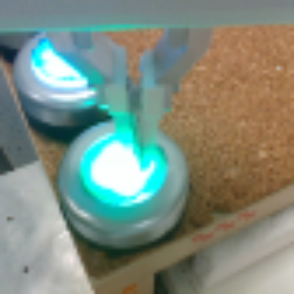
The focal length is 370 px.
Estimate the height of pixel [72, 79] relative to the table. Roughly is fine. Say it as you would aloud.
forty millimetres
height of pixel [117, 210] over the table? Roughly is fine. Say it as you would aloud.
thirty-three millimetres
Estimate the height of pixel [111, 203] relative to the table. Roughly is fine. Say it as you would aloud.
thirty-five millimetres
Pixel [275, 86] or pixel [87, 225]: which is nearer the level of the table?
pixel [275, 86]
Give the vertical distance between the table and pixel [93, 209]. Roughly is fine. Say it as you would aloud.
thirty-two millimetres
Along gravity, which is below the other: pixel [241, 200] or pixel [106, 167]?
pixel [241, 200]
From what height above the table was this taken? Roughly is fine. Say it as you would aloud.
one hundred ninety-five millimetres
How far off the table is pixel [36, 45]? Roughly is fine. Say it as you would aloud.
forty-three millimetres
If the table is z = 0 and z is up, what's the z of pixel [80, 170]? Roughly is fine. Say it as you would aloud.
thirty-seven millimetres
